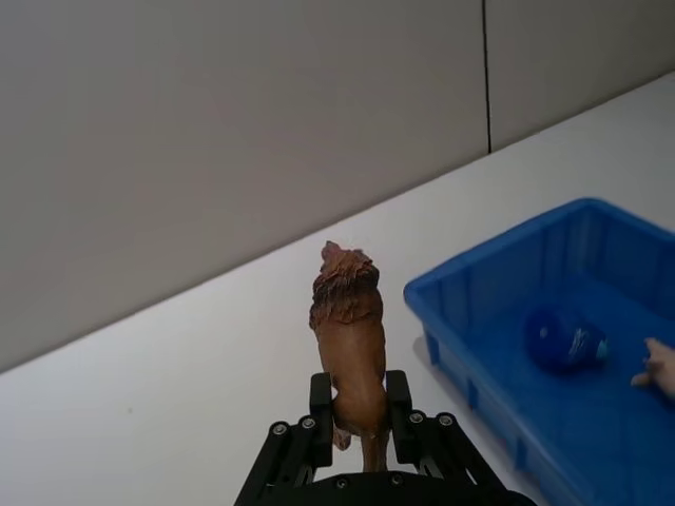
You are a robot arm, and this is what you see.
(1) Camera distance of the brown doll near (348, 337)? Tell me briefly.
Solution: Relative to the camera, the brown doll near (348, 337) sits at a depth of 168 mm.
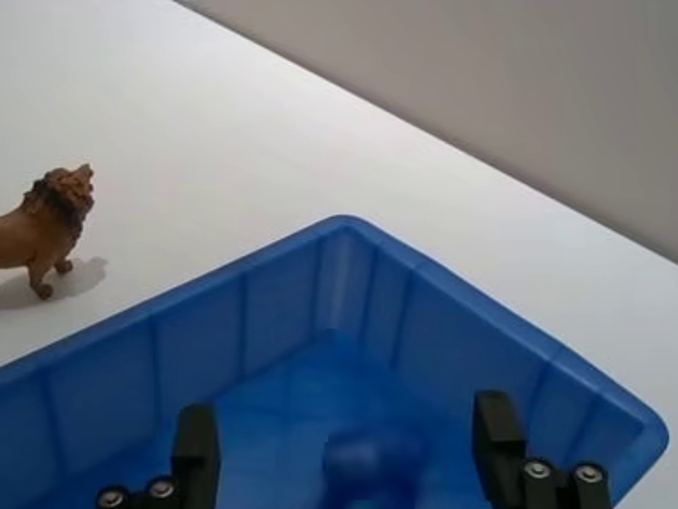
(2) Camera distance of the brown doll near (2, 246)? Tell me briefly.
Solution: Relative to the camera, the brown doll near (2, 246) sits at a depth of 352 mm.
